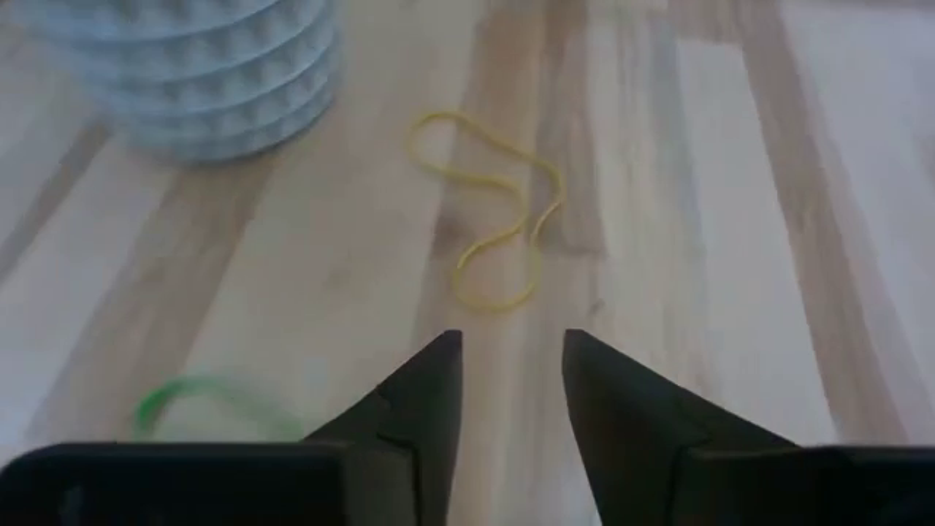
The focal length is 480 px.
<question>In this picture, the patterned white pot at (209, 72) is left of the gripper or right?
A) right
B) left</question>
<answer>B) left</answer>
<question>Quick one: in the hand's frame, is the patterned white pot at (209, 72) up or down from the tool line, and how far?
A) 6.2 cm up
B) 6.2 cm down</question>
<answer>A) 6.2 cm up</answer>
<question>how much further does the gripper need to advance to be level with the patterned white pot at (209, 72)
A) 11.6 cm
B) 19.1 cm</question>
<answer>A) 11.6 cm</answer>
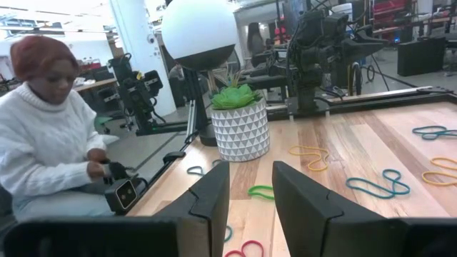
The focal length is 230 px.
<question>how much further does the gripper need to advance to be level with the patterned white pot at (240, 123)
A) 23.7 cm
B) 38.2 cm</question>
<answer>B) 38.2 cm</answer>
